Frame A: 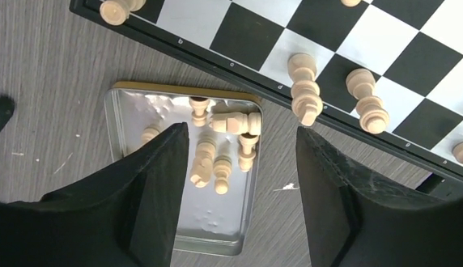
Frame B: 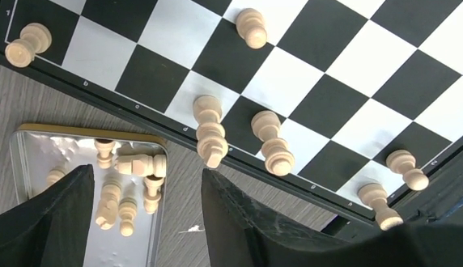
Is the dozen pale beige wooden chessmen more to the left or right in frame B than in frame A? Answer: Left
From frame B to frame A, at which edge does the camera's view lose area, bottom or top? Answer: Top
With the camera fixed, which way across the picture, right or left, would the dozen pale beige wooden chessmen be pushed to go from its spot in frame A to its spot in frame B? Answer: Left
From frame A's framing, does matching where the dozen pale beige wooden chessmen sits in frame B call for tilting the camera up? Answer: Yes
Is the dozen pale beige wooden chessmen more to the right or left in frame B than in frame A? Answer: Left
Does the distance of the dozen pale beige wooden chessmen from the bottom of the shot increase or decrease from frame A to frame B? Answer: Decrease
